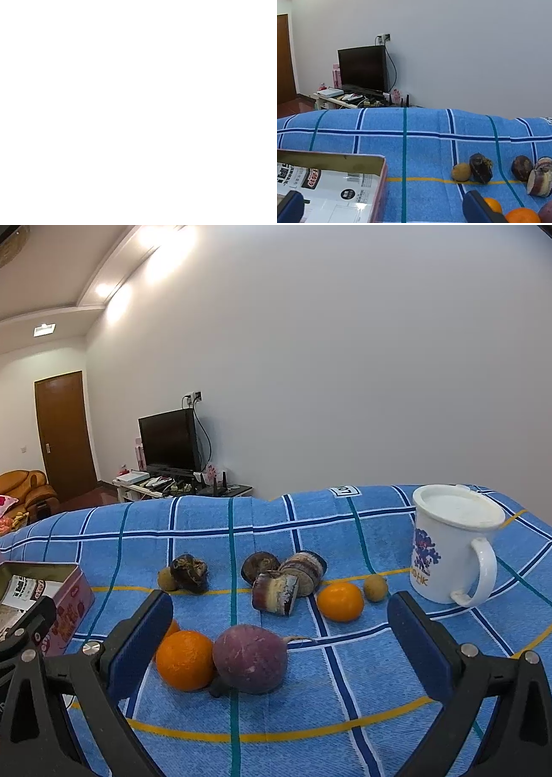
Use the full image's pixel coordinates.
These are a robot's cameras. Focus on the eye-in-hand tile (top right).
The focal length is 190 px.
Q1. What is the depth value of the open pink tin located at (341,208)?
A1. Somewhere near 19.4 cm.

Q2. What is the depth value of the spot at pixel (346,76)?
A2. Somewhere near 207.7 cm.

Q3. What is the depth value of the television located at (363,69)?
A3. Somewhere near 185.9 cm.

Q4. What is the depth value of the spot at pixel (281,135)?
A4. Somewhere near 29.8 cm.

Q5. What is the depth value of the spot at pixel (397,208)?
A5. Somewhere near 20.3 cm.

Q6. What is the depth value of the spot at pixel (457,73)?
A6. Somewhere near 139.9 cm.

